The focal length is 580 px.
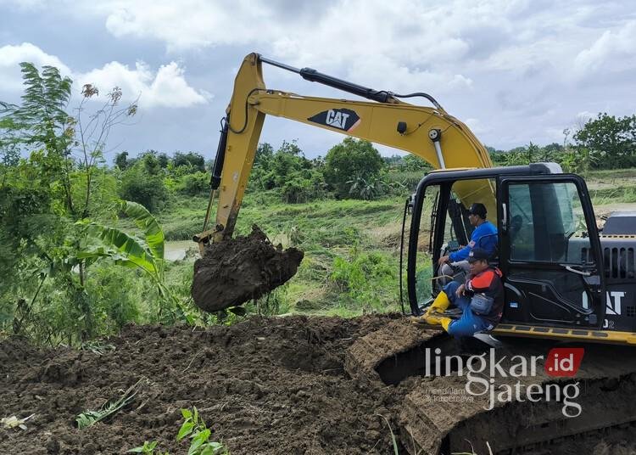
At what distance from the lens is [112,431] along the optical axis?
4.50m

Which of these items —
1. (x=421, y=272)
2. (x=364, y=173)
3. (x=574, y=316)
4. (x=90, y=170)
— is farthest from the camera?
(x=364, y=173)

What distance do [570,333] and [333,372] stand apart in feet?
8.22

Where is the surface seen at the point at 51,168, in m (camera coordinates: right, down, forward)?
(-3.39, -0.75, 7.33)

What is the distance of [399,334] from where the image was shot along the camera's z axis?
585cm

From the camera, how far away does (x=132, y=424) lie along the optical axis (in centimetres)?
469

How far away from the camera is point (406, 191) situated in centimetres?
2836

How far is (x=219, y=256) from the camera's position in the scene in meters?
7.02

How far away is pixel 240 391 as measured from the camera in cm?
518

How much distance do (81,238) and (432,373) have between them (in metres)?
4.71

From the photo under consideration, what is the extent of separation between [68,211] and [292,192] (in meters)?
21.2

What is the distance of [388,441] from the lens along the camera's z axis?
14.5 ft

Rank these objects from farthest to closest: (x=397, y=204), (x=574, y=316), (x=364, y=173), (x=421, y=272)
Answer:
(x=364, y=173) > (x=397, y=204) > (x=421, y=272) > (x=574, y=316)

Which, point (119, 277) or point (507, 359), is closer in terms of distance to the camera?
point (507, 359)

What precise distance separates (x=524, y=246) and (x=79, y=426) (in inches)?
153

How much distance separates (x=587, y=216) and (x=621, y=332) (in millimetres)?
956

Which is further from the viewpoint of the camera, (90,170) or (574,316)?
(90,170)

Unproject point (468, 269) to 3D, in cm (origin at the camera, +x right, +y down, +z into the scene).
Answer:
(134, 37, 515)

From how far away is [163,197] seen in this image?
94.0 feet

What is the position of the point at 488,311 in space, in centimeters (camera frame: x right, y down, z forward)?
(140, 69, 471)

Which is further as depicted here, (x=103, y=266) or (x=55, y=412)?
(x=103, y=266)

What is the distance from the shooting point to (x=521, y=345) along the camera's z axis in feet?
15.9

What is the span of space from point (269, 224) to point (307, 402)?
51.5 ft
